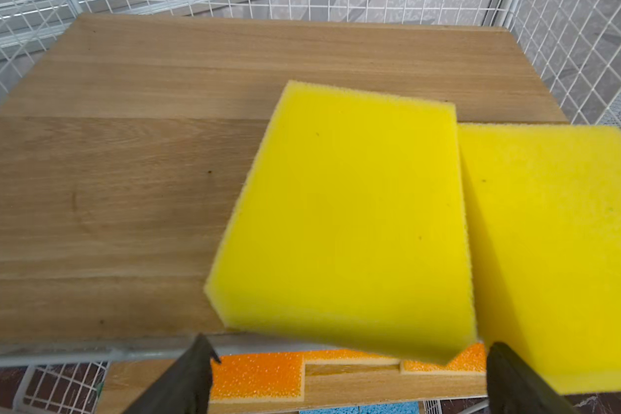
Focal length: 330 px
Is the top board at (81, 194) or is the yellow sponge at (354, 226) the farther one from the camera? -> top board
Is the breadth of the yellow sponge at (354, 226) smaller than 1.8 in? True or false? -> False.
